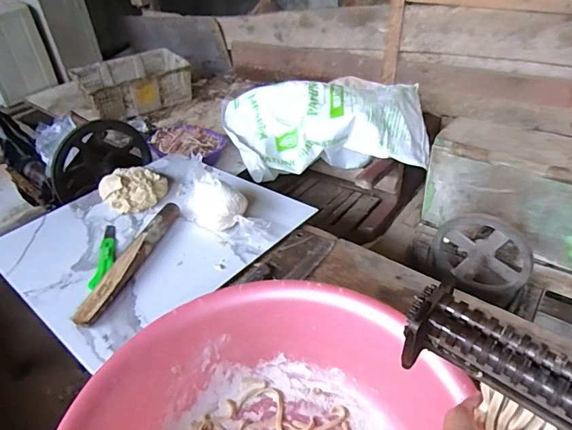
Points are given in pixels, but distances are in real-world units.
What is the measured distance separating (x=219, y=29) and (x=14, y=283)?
170.7 centimetres

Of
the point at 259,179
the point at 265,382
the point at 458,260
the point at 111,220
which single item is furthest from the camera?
the point at 259,179

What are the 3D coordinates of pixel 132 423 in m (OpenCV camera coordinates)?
(-0.171, 0.233, 0.480)

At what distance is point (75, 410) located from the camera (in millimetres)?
441

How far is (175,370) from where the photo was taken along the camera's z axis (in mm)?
530

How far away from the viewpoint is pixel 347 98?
137.4 cm

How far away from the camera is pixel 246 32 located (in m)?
2.10

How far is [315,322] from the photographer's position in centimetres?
55.2

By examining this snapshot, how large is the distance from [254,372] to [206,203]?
0.38 meters

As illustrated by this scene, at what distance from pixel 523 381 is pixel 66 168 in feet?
3.40

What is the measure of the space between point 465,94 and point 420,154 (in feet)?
1.60

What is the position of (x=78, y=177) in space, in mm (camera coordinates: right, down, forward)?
(-514, -93, 1062)

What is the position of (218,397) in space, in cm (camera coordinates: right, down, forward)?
(-8.8, 23.8, 56.1)

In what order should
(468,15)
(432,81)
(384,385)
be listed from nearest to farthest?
(384,385), (468,15), (432,81)

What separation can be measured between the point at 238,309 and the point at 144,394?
14.5 centimetres

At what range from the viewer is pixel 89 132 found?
1.05 metres

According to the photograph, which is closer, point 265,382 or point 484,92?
point 265,382

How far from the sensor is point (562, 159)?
83.0 centimetres

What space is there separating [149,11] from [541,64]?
6.653 feet

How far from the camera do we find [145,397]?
50.0 cm

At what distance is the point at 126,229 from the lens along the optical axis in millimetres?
886

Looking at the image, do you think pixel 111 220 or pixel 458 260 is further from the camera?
pixel 458 260

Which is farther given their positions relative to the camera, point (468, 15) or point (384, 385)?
point (468, 15)
